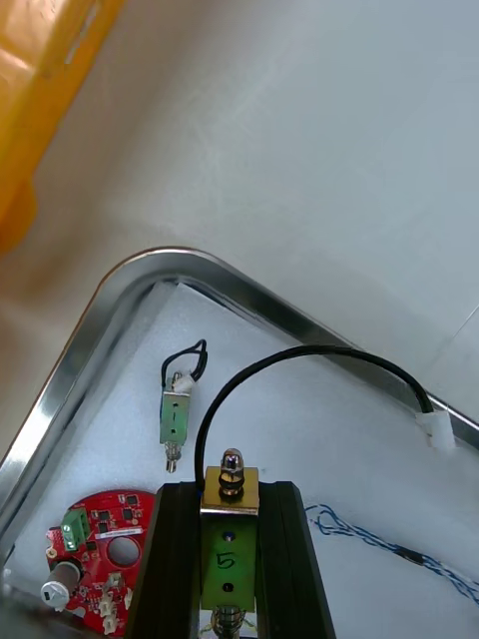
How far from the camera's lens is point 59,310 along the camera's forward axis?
0.659ft

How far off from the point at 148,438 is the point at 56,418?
0.052 meters

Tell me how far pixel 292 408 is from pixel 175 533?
0.136 metres

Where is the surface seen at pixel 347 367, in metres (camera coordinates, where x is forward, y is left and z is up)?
(0.183, -0.055, -0.027)

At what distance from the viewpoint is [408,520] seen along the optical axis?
229 mm

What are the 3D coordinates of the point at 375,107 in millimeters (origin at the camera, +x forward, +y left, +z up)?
(179, -67, 93)

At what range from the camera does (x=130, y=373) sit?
206 millimetres

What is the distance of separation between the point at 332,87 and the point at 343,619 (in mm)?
308

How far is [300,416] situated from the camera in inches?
8.38

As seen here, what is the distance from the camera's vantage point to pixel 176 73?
0.577 feet

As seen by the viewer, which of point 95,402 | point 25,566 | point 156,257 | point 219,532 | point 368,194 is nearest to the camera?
point 219,532

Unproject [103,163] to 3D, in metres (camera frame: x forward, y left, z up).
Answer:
(0.185, 0.060, 0.069)

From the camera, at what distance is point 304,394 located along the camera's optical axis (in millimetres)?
210

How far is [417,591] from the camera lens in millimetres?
242

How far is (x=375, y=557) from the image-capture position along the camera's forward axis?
0.236 meters

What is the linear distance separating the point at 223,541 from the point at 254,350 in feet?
0.389

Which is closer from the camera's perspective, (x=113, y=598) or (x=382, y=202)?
(x=382, y=202)

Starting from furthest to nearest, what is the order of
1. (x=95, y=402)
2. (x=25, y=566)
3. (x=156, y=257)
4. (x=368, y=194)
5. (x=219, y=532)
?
1. (x=25, y=566)
2. (x=95, y=402)
3. (x=368, y=194)
4. (x=156, y=257)
5. (x=219, y=532)

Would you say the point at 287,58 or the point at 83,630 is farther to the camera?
the point at 83,630

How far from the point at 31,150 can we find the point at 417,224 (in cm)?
17.6

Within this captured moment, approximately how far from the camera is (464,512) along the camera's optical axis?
0.228m

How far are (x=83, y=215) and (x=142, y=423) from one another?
0.370 feet
